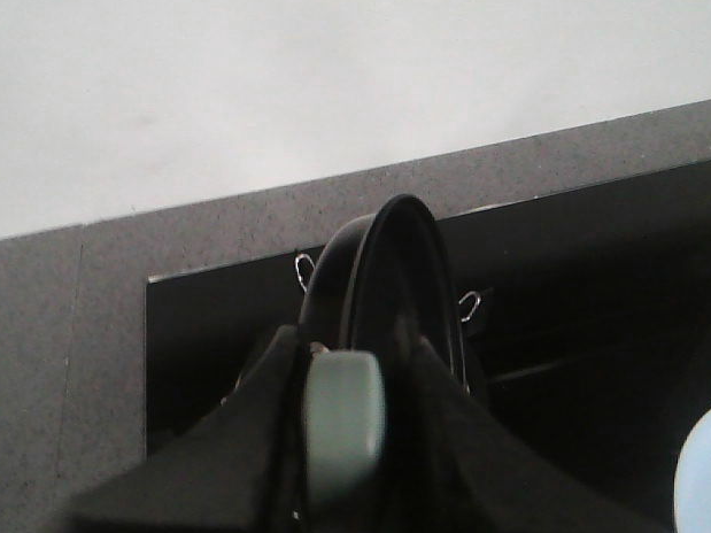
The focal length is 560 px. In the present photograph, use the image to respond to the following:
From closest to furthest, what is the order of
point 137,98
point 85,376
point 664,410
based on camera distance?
point 664,410 → point 85,376 → point 137,98

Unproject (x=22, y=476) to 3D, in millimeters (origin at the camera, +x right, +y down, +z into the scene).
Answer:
(-227, 142, 393)

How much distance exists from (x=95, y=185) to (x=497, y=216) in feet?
1.27

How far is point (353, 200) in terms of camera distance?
1.894ft

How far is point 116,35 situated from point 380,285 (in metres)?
0.35

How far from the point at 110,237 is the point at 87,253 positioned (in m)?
0.03

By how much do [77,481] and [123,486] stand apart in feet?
1.27

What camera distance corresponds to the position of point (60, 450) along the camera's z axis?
405 mm

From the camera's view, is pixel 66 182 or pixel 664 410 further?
pixel 66 182

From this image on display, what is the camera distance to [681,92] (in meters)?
0.66

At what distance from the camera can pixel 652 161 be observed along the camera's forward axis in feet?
1.99

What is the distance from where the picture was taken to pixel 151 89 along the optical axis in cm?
47.7

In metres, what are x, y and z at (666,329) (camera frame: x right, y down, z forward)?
(0.245, 0.049, 0.448)

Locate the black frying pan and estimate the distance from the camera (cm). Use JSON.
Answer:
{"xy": [386, 282], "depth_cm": 22.5}

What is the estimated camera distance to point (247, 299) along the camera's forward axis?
1.610 ft

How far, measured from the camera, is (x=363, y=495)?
0.296 ft

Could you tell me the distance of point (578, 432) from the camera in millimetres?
394
